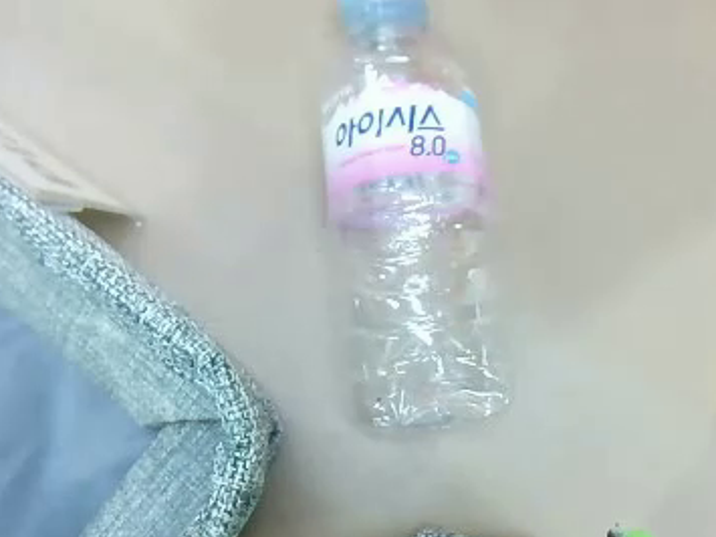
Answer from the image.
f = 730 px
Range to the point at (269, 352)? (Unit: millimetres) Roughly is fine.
About 259 millimetres.

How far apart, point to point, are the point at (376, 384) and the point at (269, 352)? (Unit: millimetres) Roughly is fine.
About 40 millimetres.

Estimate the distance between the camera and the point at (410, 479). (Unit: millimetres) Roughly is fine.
About 253 millimetres.

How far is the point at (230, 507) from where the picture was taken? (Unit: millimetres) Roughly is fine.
About 145 millimetres.

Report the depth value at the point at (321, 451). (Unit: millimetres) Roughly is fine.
About 252 millimetres.

